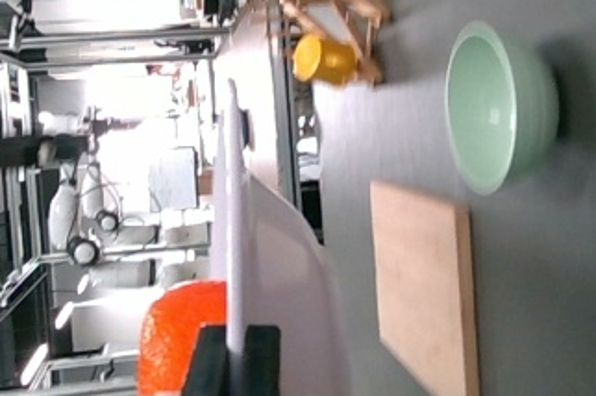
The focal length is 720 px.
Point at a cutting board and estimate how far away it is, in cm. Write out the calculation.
Position in the image: (421, 228)
Endpoints: (418, 194), (432, 395)
Span in the image = √((432 - 418)² + (395 - 194)²) = 201 px
True span ≈ 24.4 cm
Depth = focal length × true span / span in the image = 720 × 24.4 / 201 = 87.4 cm
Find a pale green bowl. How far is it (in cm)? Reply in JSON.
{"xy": [485, 102], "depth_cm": 63.2}
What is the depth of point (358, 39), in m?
1.078
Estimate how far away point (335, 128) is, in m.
1.333
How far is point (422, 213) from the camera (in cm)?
86.1
